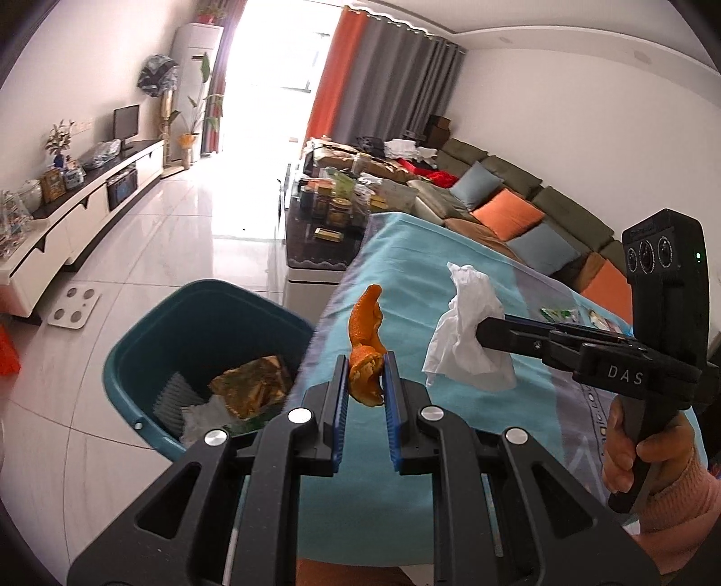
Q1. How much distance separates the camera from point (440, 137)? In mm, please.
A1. It's about 3212 mm away.

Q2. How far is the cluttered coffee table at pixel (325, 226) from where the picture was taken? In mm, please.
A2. Close to 1100 mm.

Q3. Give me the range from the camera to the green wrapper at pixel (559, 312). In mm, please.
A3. The green wrapper at pixel (559, 312) sits about 374 mm away.

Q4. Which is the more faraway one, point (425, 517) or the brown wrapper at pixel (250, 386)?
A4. The brown wrapper at pixel (250, 386) is the farther one.

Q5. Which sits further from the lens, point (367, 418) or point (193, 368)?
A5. Point (193, 368) is further away.

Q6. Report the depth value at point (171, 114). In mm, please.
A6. Maybe 1918 mm.

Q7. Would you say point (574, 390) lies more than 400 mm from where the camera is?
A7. No

